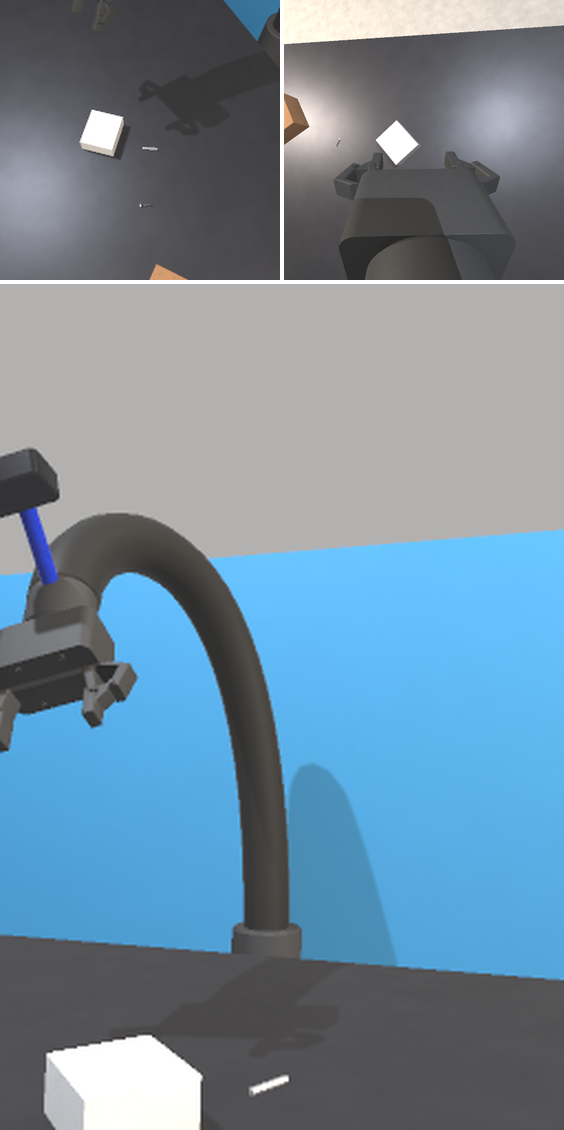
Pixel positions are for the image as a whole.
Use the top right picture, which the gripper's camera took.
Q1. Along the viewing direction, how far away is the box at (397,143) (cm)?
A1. 38.7 cm.

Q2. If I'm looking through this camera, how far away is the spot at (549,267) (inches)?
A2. 13.8 in.

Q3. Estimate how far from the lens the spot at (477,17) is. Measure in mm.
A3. 1091 mm.

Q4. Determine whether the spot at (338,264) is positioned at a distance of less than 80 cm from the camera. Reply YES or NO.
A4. YES.

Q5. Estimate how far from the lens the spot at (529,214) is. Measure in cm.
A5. 36.5 cm.

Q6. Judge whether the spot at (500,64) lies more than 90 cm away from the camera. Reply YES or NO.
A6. NO.

